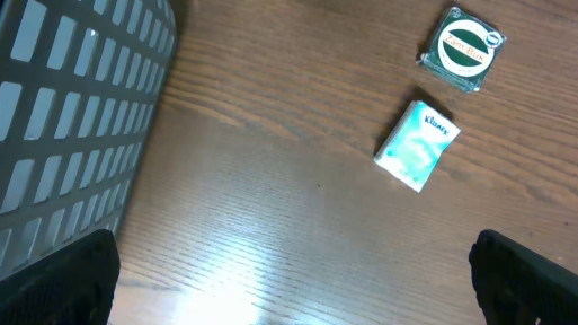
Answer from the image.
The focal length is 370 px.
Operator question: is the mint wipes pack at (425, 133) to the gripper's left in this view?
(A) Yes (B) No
(B)
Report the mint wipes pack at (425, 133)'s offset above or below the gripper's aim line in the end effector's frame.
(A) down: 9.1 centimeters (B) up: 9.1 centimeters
(A)
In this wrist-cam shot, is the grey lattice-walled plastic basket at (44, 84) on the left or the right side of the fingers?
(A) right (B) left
(B)
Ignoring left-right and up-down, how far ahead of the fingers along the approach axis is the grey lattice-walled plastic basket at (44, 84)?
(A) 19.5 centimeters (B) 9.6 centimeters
(B)
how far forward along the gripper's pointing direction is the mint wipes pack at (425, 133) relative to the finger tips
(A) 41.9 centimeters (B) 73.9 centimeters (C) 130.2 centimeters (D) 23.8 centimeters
(D)
